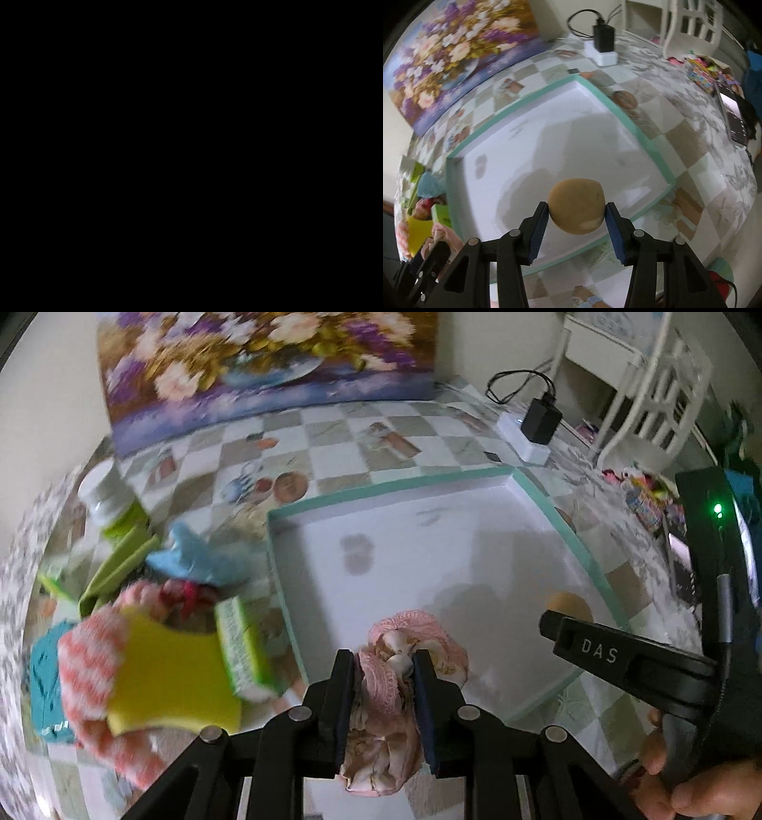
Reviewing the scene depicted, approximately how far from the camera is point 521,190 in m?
0.184

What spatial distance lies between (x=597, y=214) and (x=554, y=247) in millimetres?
86

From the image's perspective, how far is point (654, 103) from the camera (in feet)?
0.690

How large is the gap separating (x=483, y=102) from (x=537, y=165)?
0.246 meters

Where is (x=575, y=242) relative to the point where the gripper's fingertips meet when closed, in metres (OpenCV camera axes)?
(0.000, 0.052, 0.025)

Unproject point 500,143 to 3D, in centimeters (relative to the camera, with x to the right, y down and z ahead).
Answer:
(-12.4, -4.0, 21.8)

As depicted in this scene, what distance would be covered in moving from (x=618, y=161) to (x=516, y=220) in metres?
0.154

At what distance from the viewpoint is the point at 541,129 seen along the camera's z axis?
215 mm

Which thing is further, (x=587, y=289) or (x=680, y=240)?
(x=587, y=289)

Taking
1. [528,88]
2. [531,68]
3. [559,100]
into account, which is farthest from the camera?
[531,68]

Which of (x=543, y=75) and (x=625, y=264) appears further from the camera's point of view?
(x=543, y=75)

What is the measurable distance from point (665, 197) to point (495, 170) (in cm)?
24.7

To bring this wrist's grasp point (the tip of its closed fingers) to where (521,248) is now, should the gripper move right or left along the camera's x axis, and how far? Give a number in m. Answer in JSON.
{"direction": "left", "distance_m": 0.032}

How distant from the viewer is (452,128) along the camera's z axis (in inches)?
10.79

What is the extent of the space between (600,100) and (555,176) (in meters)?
0.129

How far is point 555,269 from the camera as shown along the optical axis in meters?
0.144

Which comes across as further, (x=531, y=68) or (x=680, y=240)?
(x=531, y=68)

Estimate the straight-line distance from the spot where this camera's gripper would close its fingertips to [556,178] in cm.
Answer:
6.4

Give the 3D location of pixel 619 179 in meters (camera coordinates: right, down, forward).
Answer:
(0.054, 0.015, 0.173)

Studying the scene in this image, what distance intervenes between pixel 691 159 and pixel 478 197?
335mm

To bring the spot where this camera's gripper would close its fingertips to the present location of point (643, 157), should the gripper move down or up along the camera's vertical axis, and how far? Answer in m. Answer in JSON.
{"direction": "up", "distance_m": 0.048}

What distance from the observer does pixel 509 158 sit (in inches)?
8.07

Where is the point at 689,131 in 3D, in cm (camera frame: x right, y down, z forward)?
(18.8, -5.8, 17.9)

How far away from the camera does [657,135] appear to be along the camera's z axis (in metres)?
0.192

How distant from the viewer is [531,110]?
233mm

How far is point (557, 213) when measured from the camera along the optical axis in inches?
4.34

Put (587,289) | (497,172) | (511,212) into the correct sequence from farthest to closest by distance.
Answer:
(497,172) → (511,212) → (587,289)
